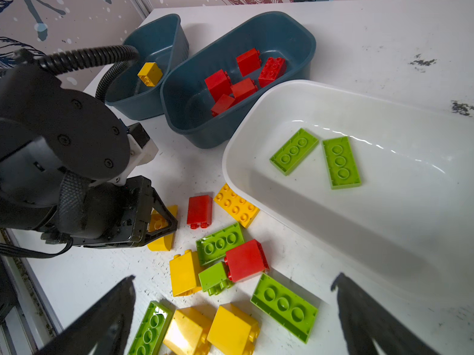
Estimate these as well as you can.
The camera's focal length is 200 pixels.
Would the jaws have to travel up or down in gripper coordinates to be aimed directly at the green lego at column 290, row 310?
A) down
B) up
A)
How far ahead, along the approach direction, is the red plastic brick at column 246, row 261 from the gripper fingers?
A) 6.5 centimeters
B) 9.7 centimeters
B)
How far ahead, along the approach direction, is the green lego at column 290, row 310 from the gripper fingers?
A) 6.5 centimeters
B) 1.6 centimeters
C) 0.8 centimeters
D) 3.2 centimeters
A)
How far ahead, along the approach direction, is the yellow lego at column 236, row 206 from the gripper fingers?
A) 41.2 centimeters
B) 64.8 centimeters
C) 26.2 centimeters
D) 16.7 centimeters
D)
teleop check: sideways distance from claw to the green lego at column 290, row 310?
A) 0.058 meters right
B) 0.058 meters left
A)
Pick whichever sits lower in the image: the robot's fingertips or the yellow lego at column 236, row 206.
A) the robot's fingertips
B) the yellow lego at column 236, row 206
A)
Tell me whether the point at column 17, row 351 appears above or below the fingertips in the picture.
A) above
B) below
B)
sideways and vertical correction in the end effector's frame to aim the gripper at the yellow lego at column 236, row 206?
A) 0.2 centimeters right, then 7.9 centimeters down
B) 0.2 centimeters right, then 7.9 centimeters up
A)
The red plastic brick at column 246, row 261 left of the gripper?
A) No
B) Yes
A)
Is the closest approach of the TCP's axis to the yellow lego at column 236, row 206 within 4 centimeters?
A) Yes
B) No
B)
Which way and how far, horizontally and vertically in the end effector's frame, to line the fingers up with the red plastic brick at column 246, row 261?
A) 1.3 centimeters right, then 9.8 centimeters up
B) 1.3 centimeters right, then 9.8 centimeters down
B)
